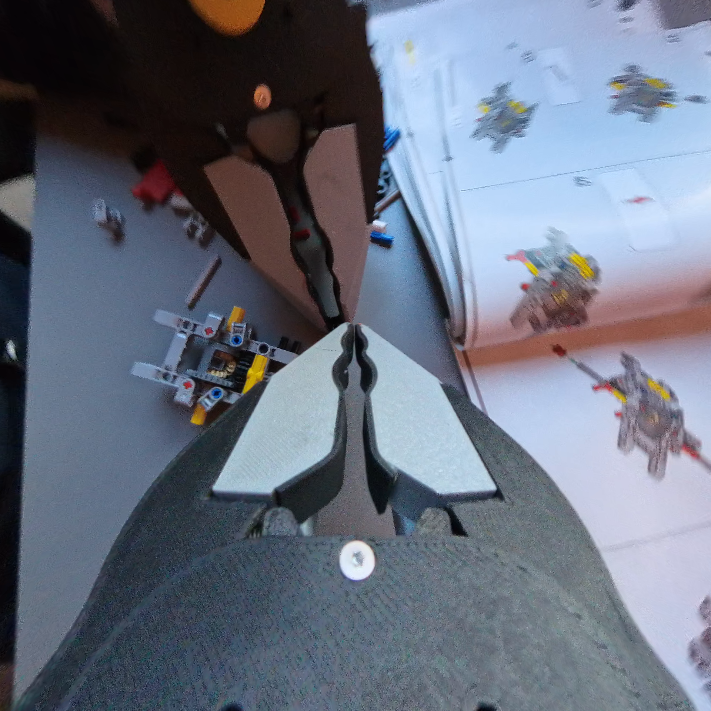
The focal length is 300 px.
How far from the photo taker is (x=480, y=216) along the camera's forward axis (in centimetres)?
16.4

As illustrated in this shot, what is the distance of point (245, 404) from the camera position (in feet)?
0.29

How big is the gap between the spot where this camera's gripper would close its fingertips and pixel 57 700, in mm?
134

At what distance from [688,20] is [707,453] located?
0.956ft

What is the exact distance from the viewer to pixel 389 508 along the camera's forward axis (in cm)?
16.9

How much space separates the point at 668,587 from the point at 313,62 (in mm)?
279

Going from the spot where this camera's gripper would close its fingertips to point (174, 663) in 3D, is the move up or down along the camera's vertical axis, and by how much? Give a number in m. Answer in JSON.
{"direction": "down", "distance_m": 0.055}

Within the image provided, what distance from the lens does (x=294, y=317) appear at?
19.7 cm

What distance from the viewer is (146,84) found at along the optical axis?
4.15 inches

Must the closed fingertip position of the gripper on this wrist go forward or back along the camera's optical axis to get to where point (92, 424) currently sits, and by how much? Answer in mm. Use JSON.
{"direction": "forward", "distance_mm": 43}

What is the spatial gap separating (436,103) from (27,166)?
0.35 meters

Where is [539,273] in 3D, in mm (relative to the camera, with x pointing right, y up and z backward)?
(90, 40, -146)

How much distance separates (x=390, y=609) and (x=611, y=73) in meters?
0.32

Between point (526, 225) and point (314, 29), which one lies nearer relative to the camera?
point (314, 29)

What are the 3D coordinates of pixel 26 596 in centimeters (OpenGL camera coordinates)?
(-19.7, -14.4, -17.9)

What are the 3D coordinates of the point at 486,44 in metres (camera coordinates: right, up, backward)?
(0.095, 0.227, -0.218)

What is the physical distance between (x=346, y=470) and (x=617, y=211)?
195mm

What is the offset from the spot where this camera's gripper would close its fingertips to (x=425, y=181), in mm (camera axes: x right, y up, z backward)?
(45, 96, -36)

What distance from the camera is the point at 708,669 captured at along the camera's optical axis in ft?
0.46

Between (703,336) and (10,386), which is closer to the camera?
(703,336)

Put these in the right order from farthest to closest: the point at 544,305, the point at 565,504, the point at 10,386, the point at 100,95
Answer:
the point at 100,95
the point at 10,386
the point at 544,305
the point at 565,504

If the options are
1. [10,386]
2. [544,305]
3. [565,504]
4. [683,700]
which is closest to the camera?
[683,700]

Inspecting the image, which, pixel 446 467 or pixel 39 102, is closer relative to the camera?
pixel 446 467

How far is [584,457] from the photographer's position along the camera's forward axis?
16.1 centimetres

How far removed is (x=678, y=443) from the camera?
158 millimetres

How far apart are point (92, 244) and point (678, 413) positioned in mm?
390

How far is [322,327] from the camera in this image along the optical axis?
0.605 feet
